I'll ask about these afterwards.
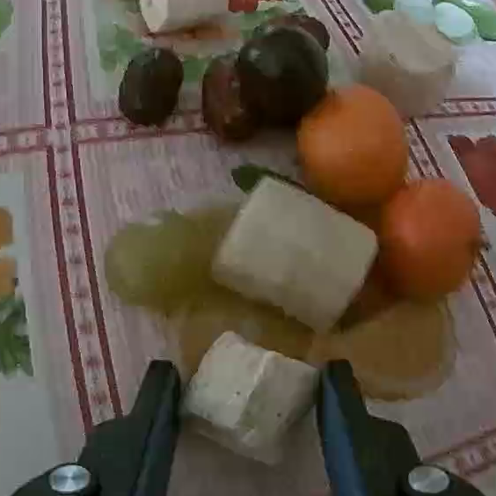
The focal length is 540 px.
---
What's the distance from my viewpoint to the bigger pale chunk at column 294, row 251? Approximately 12.7 centimetres.
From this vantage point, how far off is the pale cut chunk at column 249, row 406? The camera is 10.5 centimetres from the pale cut chunk at column 249, row 406.
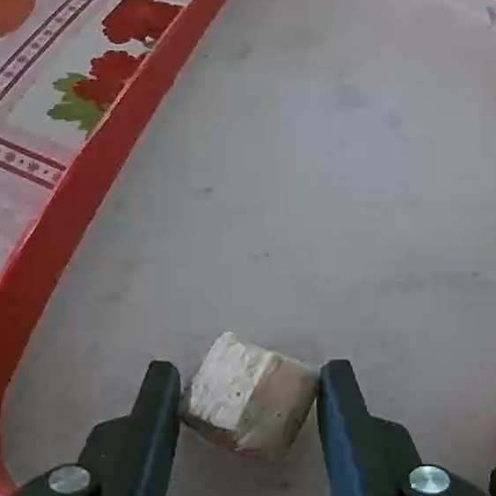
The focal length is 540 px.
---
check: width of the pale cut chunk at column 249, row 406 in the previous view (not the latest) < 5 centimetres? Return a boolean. True
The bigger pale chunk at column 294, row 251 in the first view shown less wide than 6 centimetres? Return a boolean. True
